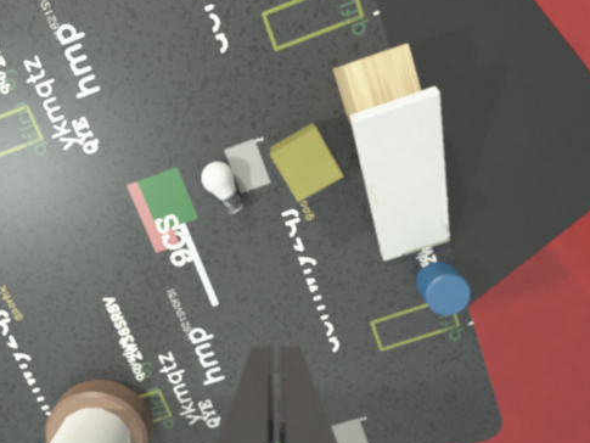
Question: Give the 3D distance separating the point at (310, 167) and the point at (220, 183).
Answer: About 7.1 cm

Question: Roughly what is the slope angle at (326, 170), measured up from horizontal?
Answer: About 0 deg

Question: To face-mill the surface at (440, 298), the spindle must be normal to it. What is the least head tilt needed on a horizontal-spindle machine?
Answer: About 90 deg

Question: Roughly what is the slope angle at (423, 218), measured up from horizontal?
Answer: About 30 deg

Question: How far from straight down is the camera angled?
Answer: About 17 deg

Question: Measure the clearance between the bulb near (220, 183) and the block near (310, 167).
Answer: About 3.4 cm

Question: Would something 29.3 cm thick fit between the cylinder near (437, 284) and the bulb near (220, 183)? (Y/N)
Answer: N

